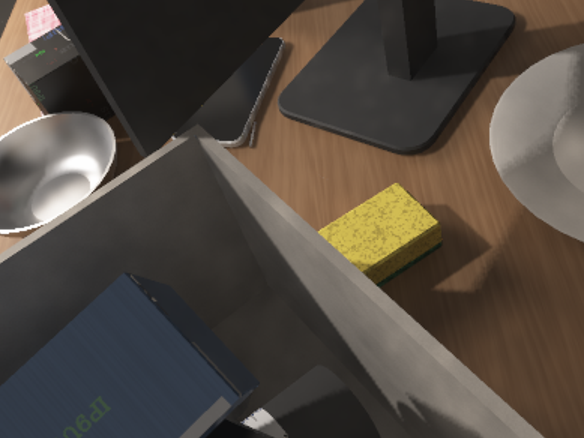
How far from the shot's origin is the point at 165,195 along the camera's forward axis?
0.389 meters

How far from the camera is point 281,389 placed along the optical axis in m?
0.445

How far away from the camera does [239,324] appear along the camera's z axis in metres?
0.487

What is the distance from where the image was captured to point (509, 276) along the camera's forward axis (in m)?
0.460

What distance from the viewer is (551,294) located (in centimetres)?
44.3

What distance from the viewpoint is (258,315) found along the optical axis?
19.19 inches

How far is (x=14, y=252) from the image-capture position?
35.0 cm

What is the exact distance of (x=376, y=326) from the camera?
0.302 m
